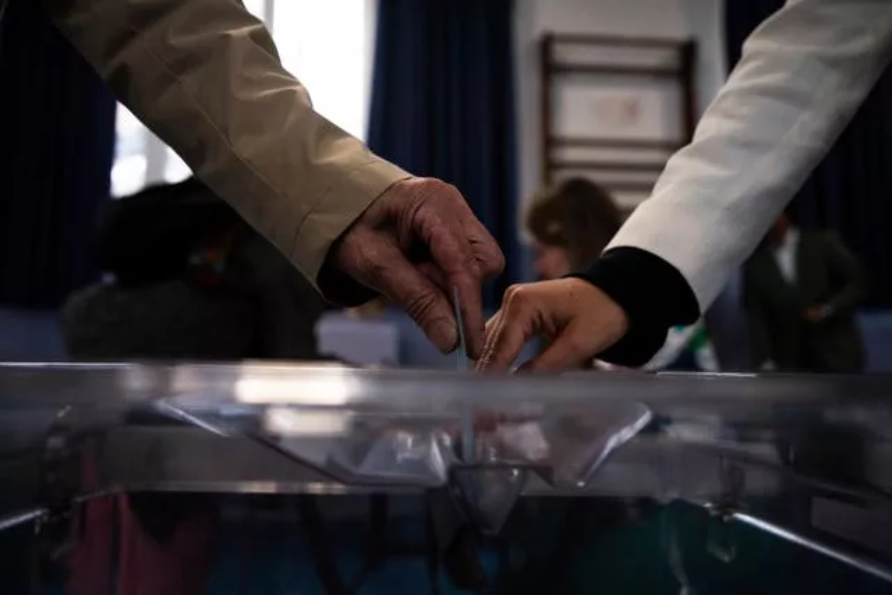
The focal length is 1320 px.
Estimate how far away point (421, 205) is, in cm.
113.2
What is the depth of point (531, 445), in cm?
101.4
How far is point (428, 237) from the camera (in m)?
1.124
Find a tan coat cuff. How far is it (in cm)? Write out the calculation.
Location: (340, 212)
Endpoints: (294, 264), (386, 162)
Span in the image = √((386 − 294)² + (264 − 162)²) = 137 px
True span ≈ 12.2 cm
Depth = focal length × true span ÷ span in the image = 1320 × 12.2 ÷ 137 = 117.5 cm
